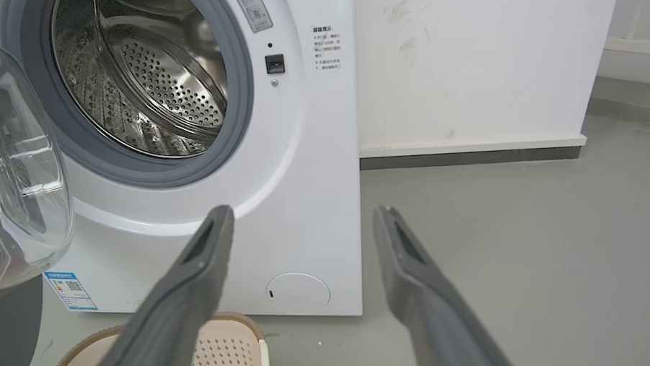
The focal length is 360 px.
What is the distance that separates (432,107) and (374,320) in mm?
641

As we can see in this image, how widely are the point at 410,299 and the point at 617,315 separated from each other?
79.3 cm

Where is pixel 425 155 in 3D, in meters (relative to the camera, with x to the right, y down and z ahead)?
(0.305, -0.083, 1.130)

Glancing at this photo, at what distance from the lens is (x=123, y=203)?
55.7 centimetres

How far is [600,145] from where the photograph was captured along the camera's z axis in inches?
46.49

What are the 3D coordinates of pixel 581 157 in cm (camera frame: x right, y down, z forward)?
(77.2, -7.8, 113.0)

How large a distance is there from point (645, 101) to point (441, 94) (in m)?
0.851

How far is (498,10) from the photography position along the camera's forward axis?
0.921 meters

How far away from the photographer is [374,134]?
3.636 ft

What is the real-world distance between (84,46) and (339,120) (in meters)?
0.636

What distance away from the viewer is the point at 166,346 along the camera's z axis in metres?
0.067

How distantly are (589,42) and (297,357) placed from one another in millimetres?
1036

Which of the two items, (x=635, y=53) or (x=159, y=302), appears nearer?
(x=159, y=302)

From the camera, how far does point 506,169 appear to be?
1102 mm

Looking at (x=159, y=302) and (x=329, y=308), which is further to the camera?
(x=329, y=308)

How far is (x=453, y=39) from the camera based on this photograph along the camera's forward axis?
3.147ft

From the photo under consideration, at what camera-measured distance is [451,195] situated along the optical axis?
1014 millimetres

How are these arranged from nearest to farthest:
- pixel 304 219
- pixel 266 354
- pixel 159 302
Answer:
pixel 159 302, pixel 266 354, pixel 304 219

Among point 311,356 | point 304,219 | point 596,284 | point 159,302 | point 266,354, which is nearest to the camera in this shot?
point 159,302

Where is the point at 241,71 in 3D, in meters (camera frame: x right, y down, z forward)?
(-0.105, -0.139, 0.444)

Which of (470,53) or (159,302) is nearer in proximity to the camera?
(159,302)

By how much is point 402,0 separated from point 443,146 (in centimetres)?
42.5

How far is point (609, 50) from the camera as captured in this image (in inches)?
55.27
